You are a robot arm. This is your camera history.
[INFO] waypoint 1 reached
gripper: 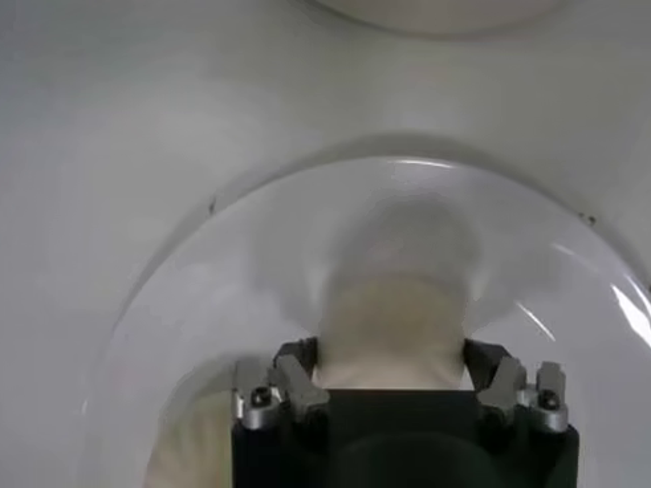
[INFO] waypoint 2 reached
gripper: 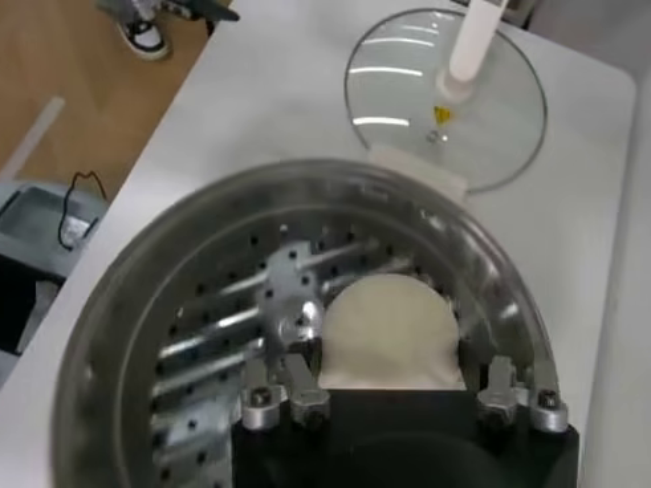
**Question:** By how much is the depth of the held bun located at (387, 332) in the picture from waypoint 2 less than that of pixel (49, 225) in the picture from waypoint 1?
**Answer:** 3.8 cm

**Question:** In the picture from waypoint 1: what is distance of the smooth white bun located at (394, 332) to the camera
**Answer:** 23.2 cm

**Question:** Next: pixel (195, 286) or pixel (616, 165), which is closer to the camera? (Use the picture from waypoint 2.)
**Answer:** pixel (195, 286)

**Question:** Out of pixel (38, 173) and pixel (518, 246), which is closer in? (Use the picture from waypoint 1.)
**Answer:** pixel (518, 246)

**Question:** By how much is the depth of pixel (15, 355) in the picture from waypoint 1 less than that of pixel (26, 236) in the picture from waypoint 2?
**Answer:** 85.0 cm

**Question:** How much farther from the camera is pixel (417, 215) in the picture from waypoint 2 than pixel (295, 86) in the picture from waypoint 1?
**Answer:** 5.8 cm

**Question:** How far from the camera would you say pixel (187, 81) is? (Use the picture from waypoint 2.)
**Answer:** 59.1 cm

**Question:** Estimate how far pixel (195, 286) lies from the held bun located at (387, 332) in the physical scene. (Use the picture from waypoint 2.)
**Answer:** 17.2 cm

